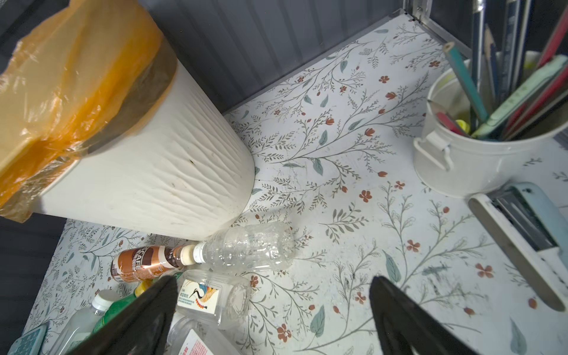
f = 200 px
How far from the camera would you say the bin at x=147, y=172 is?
0.22 metres
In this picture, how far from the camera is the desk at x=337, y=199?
0.30 metres
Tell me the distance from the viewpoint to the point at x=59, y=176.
0.17 metres
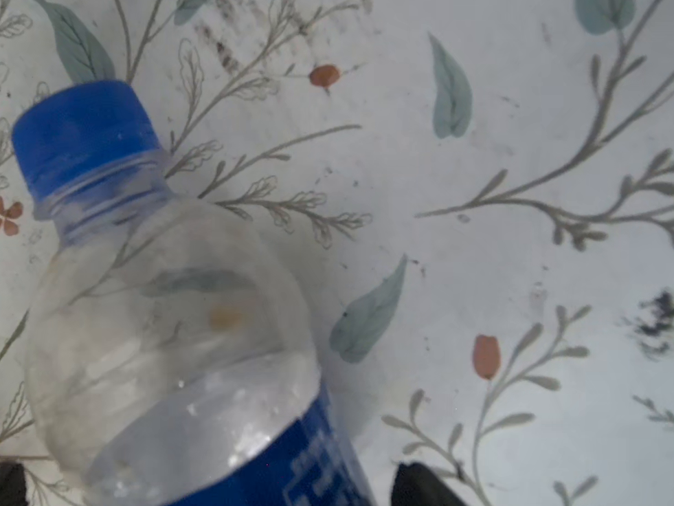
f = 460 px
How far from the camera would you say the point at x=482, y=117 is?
0.14 metres
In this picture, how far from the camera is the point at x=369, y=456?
0.14 metres
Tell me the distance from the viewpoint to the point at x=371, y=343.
0.14 metres
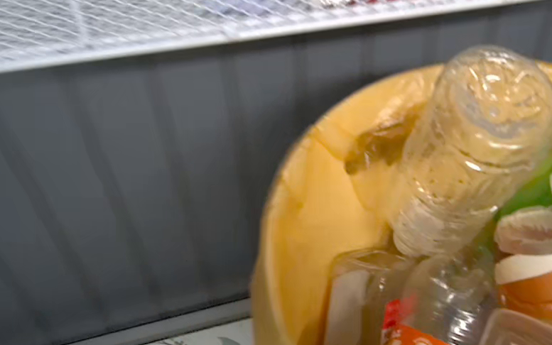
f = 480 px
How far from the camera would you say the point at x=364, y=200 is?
0.31 metres
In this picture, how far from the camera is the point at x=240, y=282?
0.54 metres
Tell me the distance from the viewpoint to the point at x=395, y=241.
0.33 metres
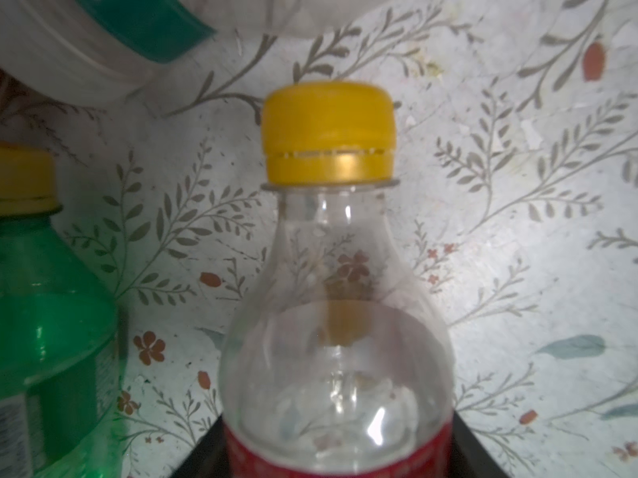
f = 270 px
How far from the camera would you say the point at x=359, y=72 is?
0.09 metres
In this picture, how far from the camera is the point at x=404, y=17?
0.09 metres
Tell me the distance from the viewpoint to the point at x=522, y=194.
0.09 metres
